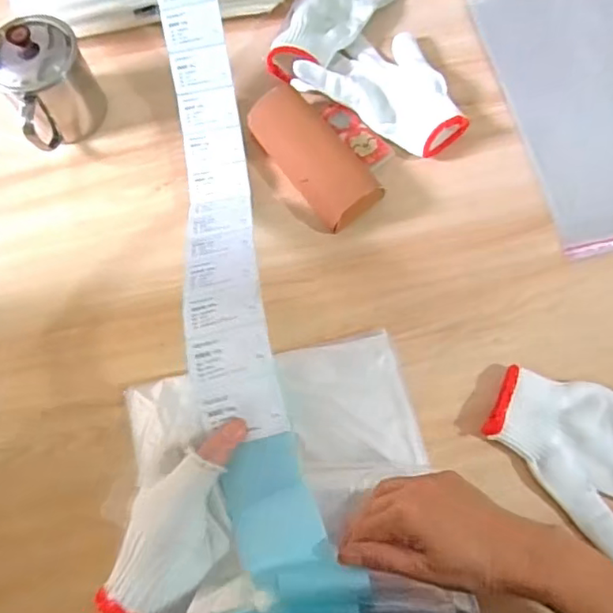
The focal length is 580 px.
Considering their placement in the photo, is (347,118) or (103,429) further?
(347,118)

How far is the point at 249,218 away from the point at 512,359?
270 millimetres

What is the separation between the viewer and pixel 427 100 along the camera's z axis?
1.951 feet

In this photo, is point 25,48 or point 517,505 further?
point 25,48

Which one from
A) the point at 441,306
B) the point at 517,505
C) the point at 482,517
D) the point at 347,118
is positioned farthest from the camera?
the point at 347,118

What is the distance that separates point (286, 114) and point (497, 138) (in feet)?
0.713

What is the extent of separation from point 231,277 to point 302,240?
0.455 feet

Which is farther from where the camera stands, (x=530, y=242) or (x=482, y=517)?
(x=530, y=242)

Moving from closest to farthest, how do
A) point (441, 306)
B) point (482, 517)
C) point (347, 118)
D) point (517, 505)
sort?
1. point (482, 517)
2. point (517, 505)
3. point (441, 306)
4. point (347, 118)

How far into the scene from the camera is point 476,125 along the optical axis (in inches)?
23.73

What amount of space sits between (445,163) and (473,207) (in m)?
0.056

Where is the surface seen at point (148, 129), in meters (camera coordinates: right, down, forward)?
(-0.172, -0.194, 0.635)

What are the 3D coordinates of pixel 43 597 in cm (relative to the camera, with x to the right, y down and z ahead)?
(-21.7, 24.0, 48.0)

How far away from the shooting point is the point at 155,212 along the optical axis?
0.596m

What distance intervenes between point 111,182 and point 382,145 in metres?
0.288

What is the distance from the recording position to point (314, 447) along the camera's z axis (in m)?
0.522

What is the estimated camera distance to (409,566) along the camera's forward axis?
15.14 inches

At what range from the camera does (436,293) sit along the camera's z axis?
553mm

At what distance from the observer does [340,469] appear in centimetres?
51.4

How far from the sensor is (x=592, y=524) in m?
0.469

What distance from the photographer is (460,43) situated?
2.081ft

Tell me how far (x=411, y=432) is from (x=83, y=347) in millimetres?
317

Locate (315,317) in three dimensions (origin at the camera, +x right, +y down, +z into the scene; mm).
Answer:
(9, 10, 547)
